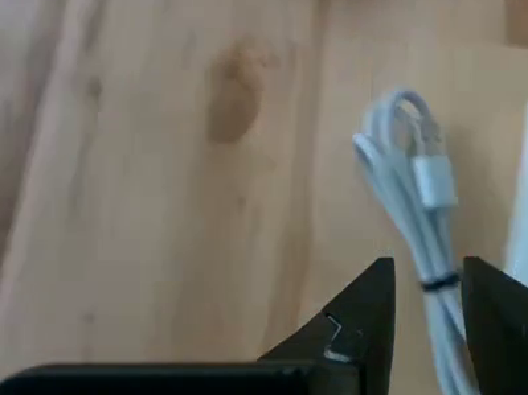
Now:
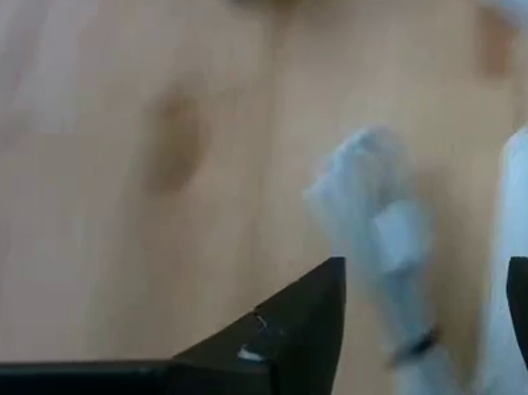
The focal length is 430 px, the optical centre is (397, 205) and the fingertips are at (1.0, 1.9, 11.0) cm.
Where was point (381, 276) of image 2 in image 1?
[415, 214]
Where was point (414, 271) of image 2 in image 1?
[444, 211]
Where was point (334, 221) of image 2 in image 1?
[372, 171]
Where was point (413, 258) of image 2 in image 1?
[442, 203]
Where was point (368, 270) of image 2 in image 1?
[404, 209]
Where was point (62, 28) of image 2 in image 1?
out of view
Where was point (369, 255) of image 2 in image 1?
[404, 199]
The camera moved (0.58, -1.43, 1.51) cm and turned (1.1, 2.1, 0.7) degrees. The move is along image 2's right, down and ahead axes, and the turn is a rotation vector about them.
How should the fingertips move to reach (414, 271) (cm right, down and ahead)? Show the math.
Match in image 1: (444, 211)
Lens distortion: small
With the camera's turn undone = (444, 211) rotated by (-1.1, -2.1, -0.7) degrees = (428, 219)
Disparity in y = 219 - 271 = -52 px
Pixels from centre = 219 - 205 = 14 px
Depth = (focal length * move down - pixels from centre * move ahead) / disparity = (430 * (-1.43) - 14 * 1.51) / (-52) = (-614.9 - 21.14) / (-52) = -636.04 / (-52) = 12.2 cm
Right of the camera = (x - centre x) * depth / focal length = (414 - 397) * 12.2 / 430 = 0.5 cm
Down from the camera = (y - centre y) * depth / focal length = (271 - 205) * 12.2 / 430 = 1.9 cm
From the fingertips = (right, down, depth) - fingertips = (0.5, 1.9, 12.2) - (1.0, 1.9, 11.0) = (-0.5, 0.0, 1.2) cm
Between the fingers? maybe
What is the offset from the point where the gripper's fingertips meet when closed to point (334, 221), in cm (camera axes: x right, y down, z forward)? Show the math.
Match in image 1: (372, 171)
Lens distortion: small
With the camera's turn undone = (372, 171) rotated by (-1.1, -2.1, -0.7) degrees = (356, 180)
Disparity in y = 180 - 221 = -41 px
Pixels from centre = 180 - 205 = -25 px
Depth = (focal length * move down - pixels from centre * move ahead) / disparity = (430 * (-1.43) - (-25) * 1.51) / (-41) = (-614.9 - (-37.75)) / (-41) = -577.15 / (-41) = 14.1 cm
Right of the camera = (x - centre x) * depth / focal length = (334 - 397) * 14.1 / 430 = -2.1 cm
Down from the camera = (y - centre y) * depth / focal length = (221 - 205) * 14.1 / 430 = 0.5 cm
From the fingertips = (right, down, depth) - fingertips = (-2.1, 0.5, 14.1) - (1.0, 1.9, 11.0) = (-3.1, -1.4, 3.1) cm
Between the fingers? no
